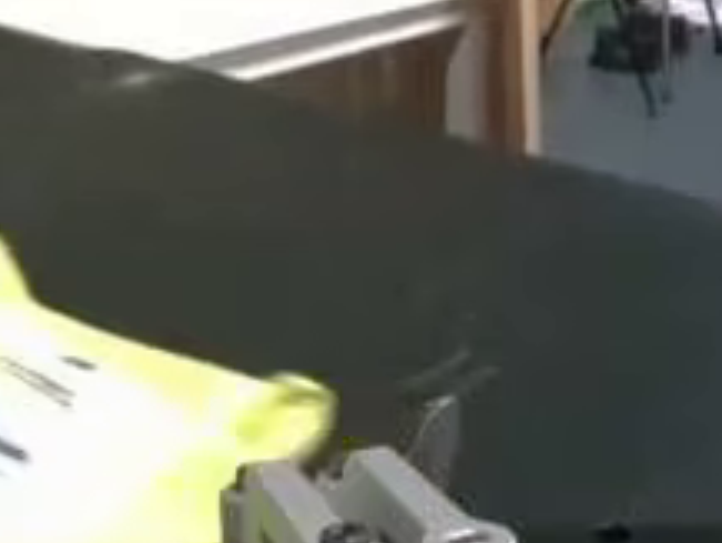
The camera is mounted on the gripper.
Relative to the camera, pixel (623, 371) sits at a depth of 0.5 m.
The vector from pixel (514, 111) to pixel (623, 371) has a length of 0.9 m.
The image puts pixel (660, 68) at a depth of 3.8 m.
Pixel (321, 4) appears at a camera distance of 1.2 m.
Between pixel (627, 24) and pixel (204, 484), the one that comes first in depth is pixel (204, 484).
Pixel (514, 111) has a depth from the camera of 1.3 m.
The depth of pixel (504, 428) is 0.4 m.
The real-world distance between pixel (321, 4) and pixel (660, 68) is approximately 2.8 m.
